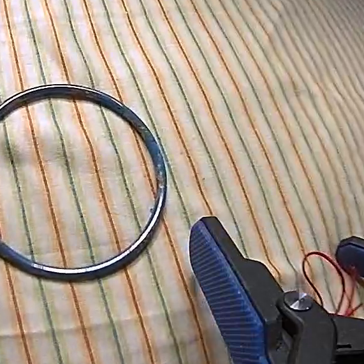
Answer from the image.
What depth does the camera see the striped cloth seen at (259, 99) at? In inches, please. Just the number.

7

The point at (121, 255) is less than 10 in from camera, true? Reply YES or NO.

YES

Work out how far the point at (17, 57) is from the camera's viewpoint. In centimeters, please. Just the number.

14

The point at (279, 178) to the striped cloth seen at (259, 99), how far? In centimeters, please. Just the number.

4

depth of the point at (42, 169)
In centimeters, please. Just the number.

13

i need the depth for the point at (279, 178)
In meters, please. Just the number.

0.17

